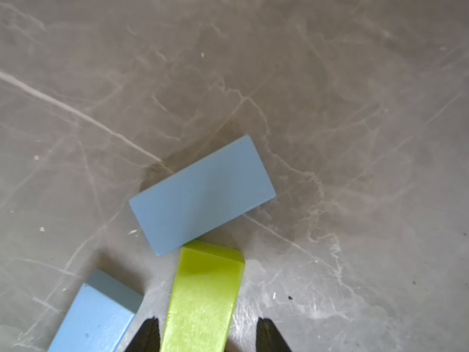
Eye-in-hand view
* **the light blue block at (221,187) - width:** 0.028 metres
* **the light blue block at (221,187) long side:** 0.060 metres
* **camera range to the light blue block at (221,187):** 0.114 metres
